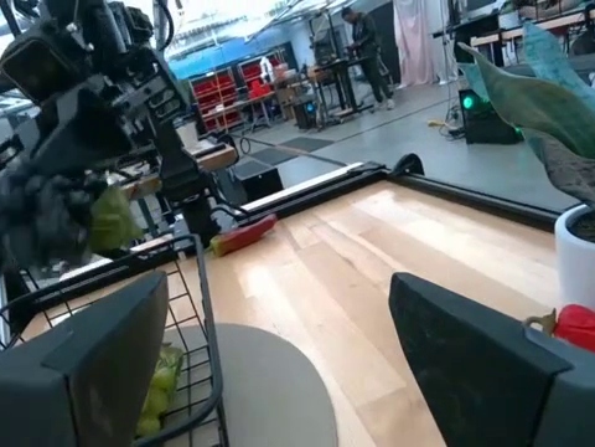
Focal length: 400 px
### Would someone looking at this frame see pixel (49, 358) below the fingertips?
yes

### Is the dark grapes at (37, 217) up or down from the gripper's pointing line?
down

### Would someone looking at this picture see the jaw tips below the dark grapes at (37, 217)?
yes

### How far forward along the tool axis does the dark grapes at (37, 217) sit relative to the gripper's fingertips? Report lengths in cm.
13.1 cm

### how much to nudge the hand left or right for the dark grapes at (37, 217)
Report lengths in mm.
139 mm left

